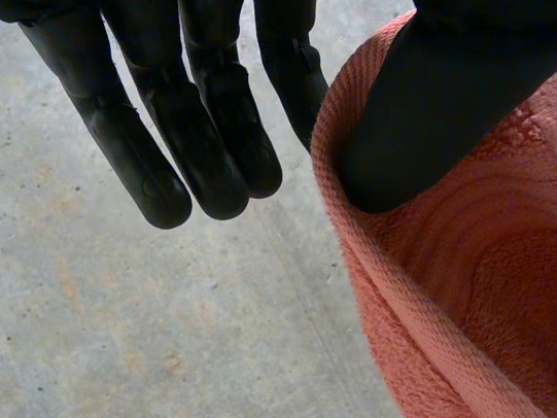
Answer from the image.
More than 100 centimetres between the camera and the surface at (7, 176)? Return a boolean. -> false
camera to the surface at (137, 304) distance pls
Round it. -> 66 centimetres
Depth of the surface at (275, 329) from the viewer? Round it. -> 69 centimetres
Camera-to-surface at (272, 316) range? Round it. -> 70 centimetres
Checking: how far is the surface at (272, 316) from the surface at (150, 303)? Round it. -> 21 centimetres
